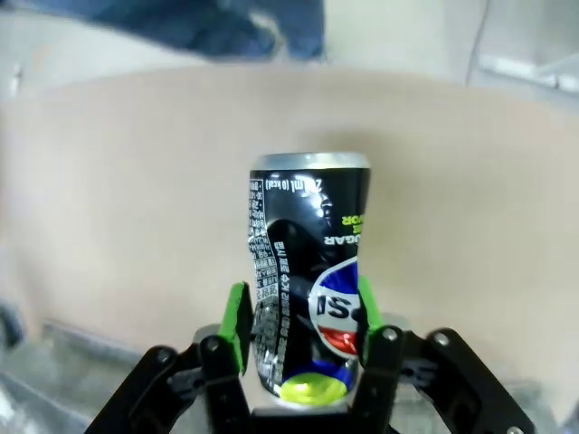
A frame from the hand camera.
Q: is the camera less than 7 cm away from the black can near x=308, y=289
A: no
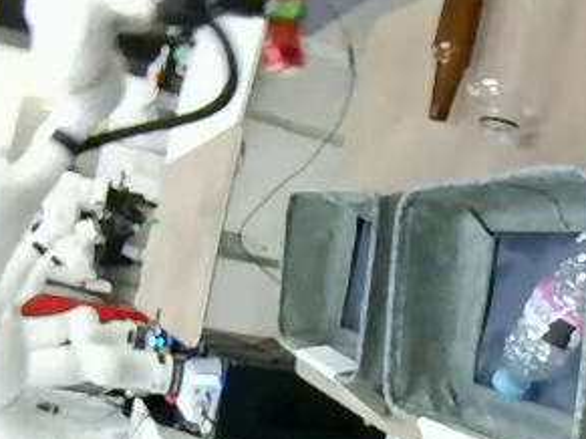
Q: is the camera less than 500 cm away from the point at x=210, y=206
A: yes
